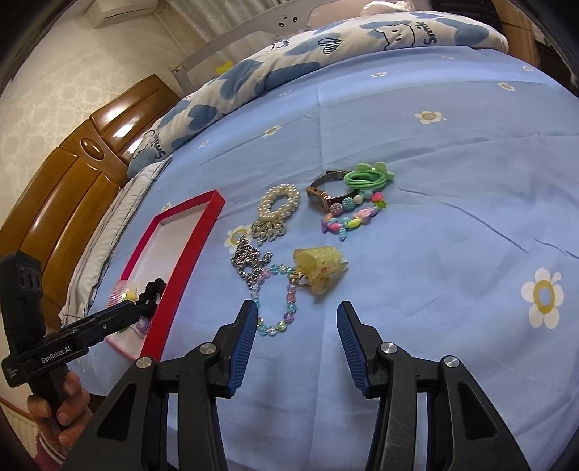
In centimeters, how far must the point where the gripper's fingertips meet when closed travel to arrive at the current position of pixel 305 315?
5.0

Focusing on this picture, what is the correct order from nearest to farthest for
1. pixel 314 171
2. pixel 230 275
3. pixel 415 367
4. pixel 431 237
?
pixel 415 367 < pixel 431 237 < pixel 230 275 < pixel 314 171

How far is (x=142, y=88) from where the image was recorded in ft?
3.33

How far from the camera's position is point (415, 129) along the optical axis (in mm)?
250

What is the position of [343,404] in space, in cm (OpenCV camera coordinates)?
(3.2, 10.2, 11.7)

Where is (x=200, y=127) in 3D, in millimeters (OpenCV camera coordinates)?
(-404, -524, 799)

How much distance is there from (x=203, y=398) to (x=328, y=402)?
0.339 feet

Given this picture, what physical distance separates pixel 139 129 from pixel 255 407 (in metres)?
1.59

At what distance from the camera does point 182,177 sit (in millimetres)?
566

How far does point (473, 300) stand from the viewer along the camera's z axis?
0.379 ft

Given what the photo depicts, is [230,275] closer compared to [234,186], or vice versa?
[230,275]

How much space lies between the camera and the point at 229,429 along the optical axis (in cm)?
13.2

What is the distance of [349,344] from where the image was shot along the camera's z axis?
93 millimetres

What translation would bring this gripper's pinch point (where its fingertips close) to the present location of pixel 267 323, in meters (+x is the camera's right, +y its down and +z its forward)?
(-0.024, 0.028, 0.057)

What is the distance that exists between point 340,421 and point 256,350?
9.2 centimetres

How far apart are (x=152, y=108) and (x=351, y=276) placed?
1742 millimetres

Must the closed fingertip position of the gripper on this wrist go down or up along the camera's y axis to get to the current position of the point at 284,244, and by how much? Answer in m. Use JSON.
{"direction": "up", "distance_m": 0.042}

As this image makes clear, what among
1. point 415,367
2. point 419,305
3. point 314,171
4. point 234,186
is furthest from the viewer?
point 234,186

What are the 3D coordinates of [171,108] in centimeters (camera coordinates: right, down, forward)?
(-94.0, -107.3, 126.5)

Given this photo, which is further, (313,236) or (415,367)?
(313,236)

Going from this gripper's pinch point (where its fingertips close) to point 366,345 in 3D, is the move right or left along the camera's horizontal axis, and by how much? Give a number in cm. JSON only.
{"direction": "right", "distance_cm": 2.8}

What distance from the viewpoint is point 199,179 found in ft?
1.58

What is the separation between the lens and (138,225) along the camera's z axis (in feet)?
1.81

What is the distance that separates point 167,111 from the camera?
1.23 metres

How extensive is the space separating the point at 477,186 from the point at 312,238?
186mm

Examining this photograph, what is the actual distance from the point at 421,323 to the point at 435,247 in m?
0.07

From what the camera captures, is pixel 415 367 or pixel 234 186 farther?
pixel 234 186
